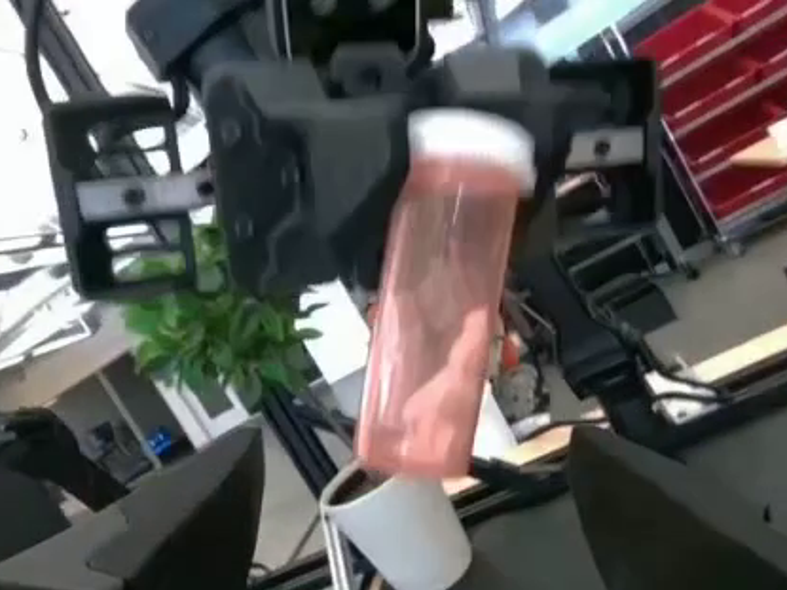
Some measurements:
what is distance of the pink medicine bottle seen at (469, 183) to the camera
10.9 cm
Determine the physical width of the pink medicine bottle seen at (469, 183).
2.2 cm
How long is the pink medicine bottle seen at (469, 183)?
6.9 cm
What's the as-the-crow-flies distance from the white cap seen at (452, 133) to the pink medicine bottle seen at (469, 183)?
1.0 cm
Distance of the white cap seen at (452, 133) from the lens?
11.1 cm
